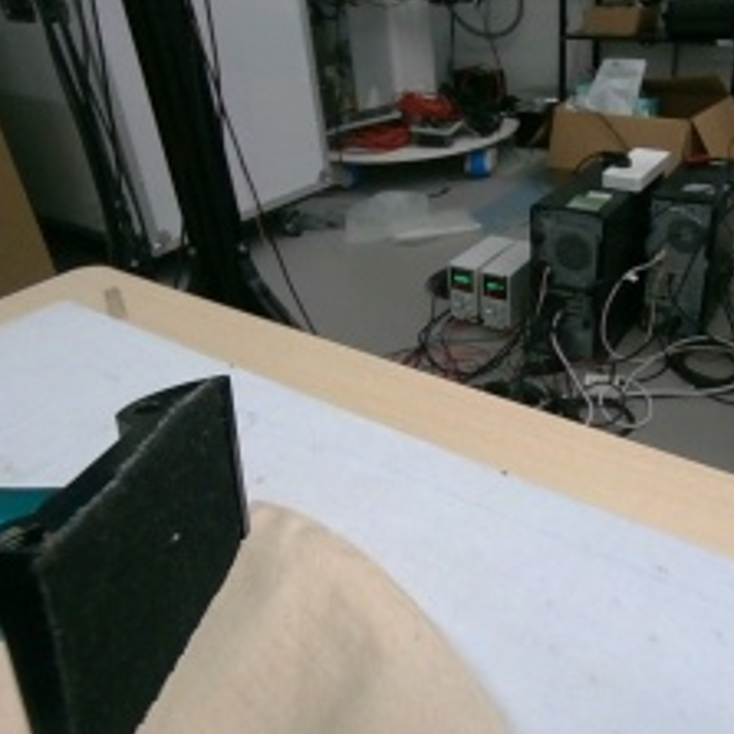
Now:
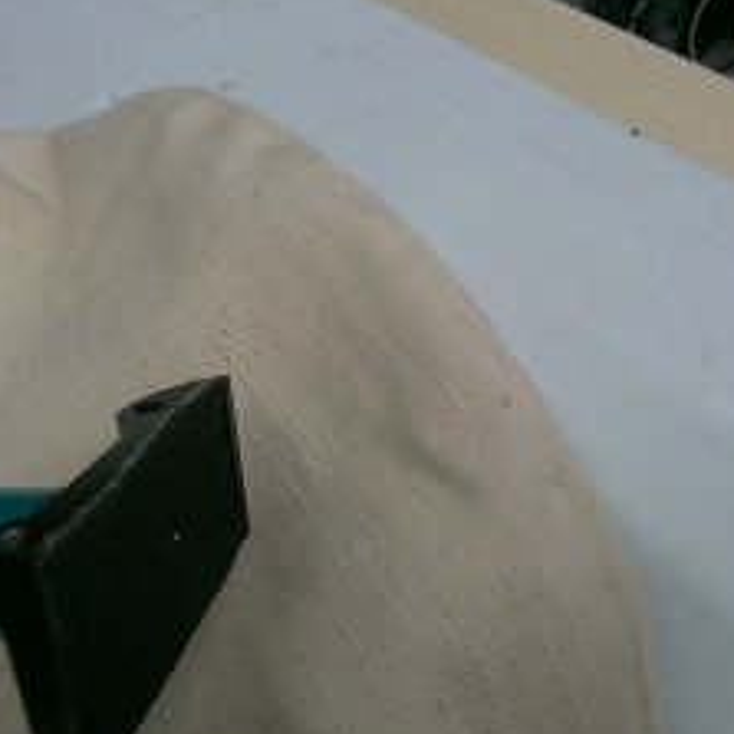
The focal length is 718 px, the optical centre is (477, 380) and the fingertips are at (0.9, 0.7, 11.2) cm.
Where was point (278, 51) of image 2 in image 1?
[287, 452]
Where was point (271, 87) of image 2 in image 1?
[286, 477]
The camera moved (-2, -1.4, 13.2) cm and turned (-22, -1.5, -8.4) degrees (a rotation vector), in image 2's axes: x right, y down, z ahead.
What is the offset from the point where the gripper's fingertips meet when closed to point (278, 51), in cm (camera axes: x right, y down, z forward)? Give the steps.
Match in image 1: (287, 452)
Lens distortion: small
Corrected for the turn = (287, 452) rotated by (22, 1.5, 8.4) degrees = (311, 143)
Parallax in y = 143 - 51 = 92 px
Pixels from centre = 143 - 380 = -237 px
Depth = (focal length * move down - pixels from centre * move ahead) / parallax = (718 * (-1.4) - (-237) * 13.2) / 92 = (-1005.2 - (-3128.4)) / 92 = 2123.2 / 92 = 23.1 cm
Right of the camera ~ -6.4 cm
Down from the camera ~ -10.7 cm
Offset = (right, down, depth) - fingertips = (-6.4, -10.7, 23.1) - (0.9, 0.7, 11.2) = (-7.3, -11.4, 11.9) cm
Would the fingertips close on that exact spot? no
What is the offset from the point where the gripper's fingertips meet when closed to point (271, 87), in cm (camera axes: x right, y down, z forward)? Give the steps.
Match in image 1: (286, 477)
Lens distortion: small
Corrected for the turn = (286, 477) rotated by (22, 1.5, 8.4) degrees = (309, 169)
Parallax in y = 169 - 87 = 82 px
Pixels from centre = 169 - 380 = -211 px
Depth = (focal length * move down - pixels from centre * move ahead) / parallax = (718 * (-1.4) - (-211) * 13.2) / 82 = (-1005.2 - (-2785.2)) / 82 = 1780 / 82 = 21.7 cm
Right of the camera = (x - centre x) * depth / focal length = (271 - 477) * 21.7 / 718 = -6.2 cm
Down from the camera = (y - centre y) * depth / focal length = (87 - 380) * 21.7 / 718 = -8.9 cm
Offset = (right, down, depth) - fingertips = (-6.2, -8.9, 21.7) - (0.9, 0.7, 11.2) = (-7.1, -9.6, 10.5) cm
Would the fingertips close on that exact spot? no
